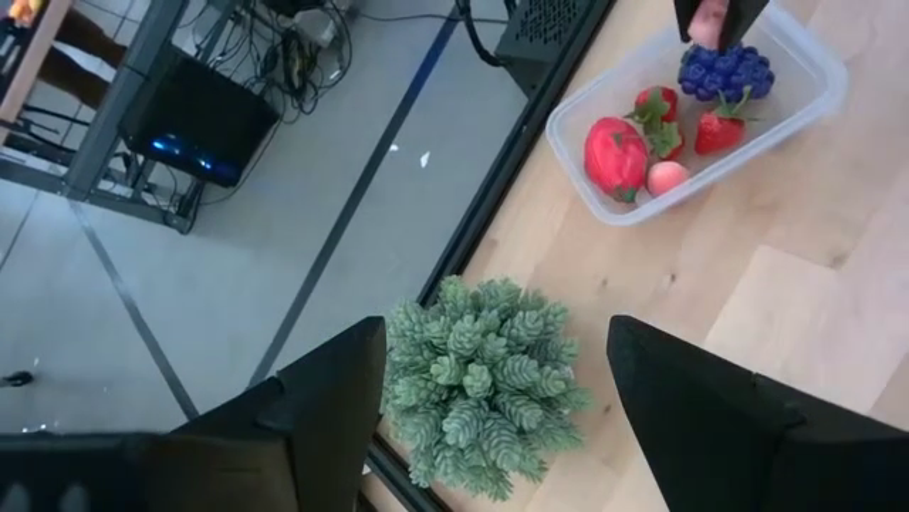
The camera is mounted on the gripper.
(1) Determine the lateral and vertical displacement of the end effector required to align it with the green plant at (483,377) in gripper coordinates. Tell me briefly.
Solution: Move 0.004 m right and 0.099 m down.
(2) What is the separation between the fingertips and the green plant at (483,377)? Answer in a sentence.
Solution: Measured from the fingertips, the green plant at (483,377) is 0.165 m away.
